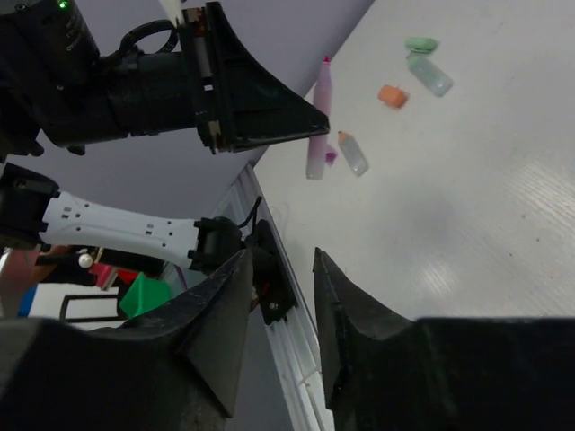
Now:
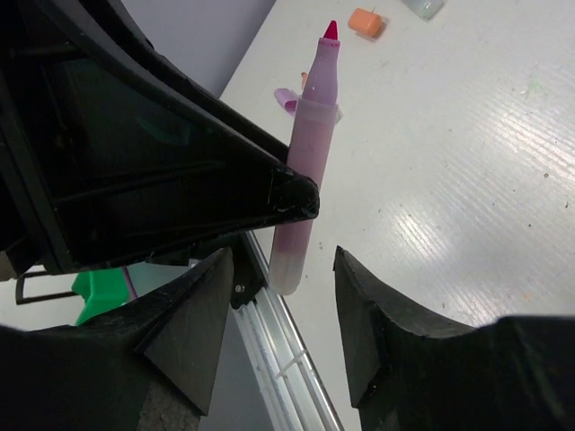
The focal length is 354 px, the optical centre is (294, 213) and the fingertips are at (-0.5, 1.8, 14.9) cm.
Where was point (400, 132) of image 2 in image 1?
[415, 181]
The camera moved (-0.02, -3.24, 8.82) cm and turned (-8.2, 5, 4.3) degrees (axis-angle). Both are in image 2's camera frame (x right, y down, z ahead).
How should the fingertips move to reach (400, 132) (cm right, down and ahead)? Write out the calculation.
Match in image 1: (415, 181)
Lens distortion: small
Without the rotation = (415, 181) rotated by (8.2, -5, -4.3) degrees = (379, 122)
Disparity in x = 379 - 400 = -21 px
Pixels from centre = 379 - 294 = 85 px
Depth = (focal length * move right - pixels from centre * move ahead) / disparity = (354 * (-0.02) - 85 * 8.82) / (-21) = (-7.08 - 749.7) / (-21) = -756.78 / (-21) = 36.0 cm
Right of the camera = (x - centre x) * depth / focal length = (400 - 294) * 36.0 / 354 = 10.8 cm
Down from the camera = (y - centre y) * depth / focal length = (132 - 213) * 36.0 / 354 = -8.2 cm
Offset = (right, down, depth) - fingertips = (10.8, -8.2, 36.0) - (-0.5, 1.8, 14.9) = (11.3, -10.0, 21.1) cm
If I closed now, would that point be between the fingertips? no
